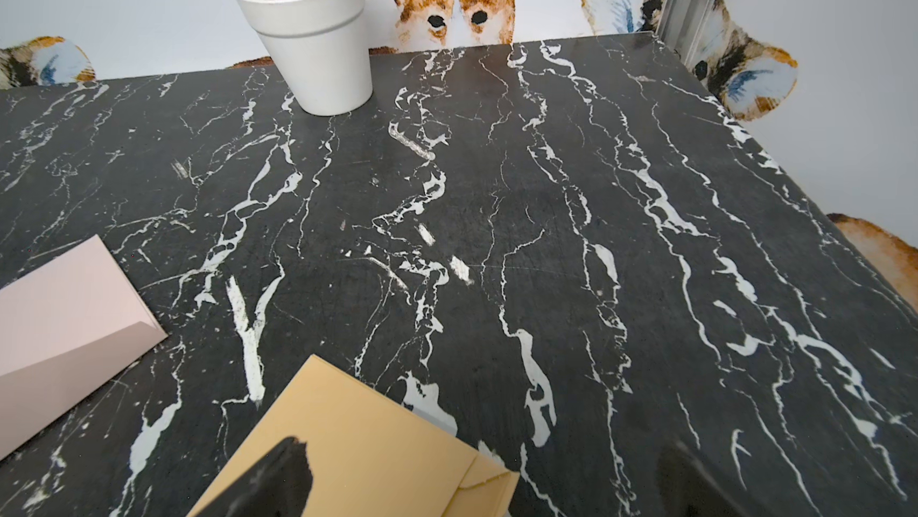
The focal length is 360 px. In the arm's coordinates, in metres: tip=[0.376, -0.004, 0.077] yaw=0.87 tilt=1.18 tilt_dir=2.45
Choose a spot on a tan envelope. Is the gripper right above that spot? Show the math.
Tan envelope: at (362, 458)
Where the gripper would land: (489, 497)
Error right in the picture ≈ -0.055 m
Error up in the picture ≈ 0.014 m
Picture right, in the arm's axes = (cos(yaw), sin(yaw)) = (cos(0.87), sin(0.87)) = (0.645, 0.764)
Picture up, in the arm's axes = (-sin(yaw), cos(yaw)) = (-0.764, 0.645)
Move = error right * picture right + error up * picture up = -0.055 * (0.645, 0.764) + 0.014 * (-0.764, 0.645) = (-0.046, -0.033) m
Target = tip + move = (0.376, -0.004) + (-0.046, -0.033) = (0.330, -0.037) m
Length of the move = sqrt((-0.046)^2 + (-0.033)^2) = 0.057 m
Lined up (within 0.02 m)? 0.057 >= 0.02, so no
